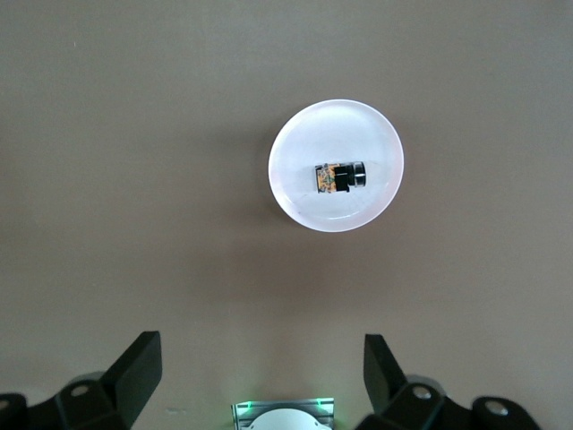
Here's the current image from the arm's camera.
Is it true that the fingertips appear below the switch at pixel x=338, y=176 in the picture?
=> yes
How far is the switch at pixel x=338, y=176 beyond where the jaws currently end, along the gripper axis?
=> 31.0 cm
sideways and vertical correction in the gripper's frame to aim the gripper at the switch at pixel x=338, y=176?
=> right 8.1 cm, up 7.7 cm
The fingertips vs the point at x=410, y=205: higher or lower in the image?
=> lower
